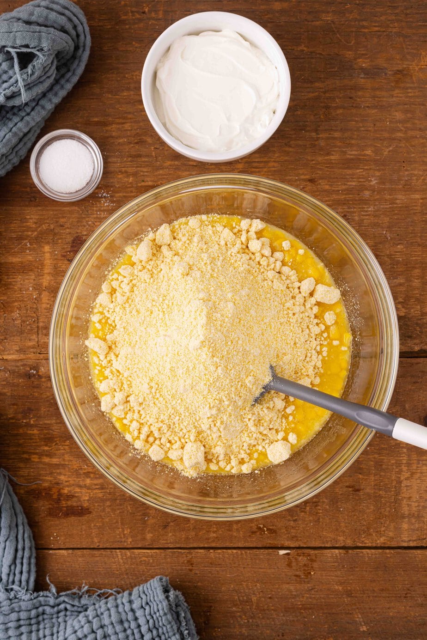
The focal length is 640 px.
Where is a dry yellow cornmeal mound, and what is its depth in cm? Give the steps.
Location: (209, 344)
Opposite edges: (191, 475), (222, 219)
Size in the image = √((222 − 191)² + (475 − 219)²) = 258 px
Actual size ≈ 18.7 cm
Depth = focal length × actual size ÷ size in the image = 640 × 18.7 ÷ 258 = 46.4 cm
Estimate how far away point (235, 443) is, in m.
0.471
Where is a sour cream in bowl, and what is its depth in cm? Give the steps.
Location: (216, 86)
Opposite edges: (213, 161), (217, 11)
Size in the image = √((217 − 213)² + (161 − 11)²) = 150 px
Actual size ≈ 11.2 cm
Depth = focal length × actual size ÷ size in the image = 640 × 11.2 ÷ 150 = 47.8 cm
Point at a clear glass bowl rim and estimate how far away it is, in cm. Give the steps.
Location: (271, 191)
Opposite edges: (48, 345), (397, 340)
Size in the image = √((397 − 48)² + (345 − 340)²) = 349 px
Actual size ≈ 26.5 cm
Depth = focal length × actual size ÷ size in the image = 640 × 26.5 ÷ 349 = 48.6 cm
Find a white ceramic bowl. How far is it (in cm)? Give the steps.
Location: (196, 29)
Opposite edges: (186, 155), (237, 15)
Size in the image = √((237 − 186)² + (155 − 15)²) = 149 px
Actual size ≈ 11.1 cm
Depth = focal length × actual size ÷ size in the image = 640 × 11.1 ÷ 149 = 47.7 cm
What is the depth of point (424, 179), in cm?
51.5
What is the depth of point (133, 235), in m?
0.506
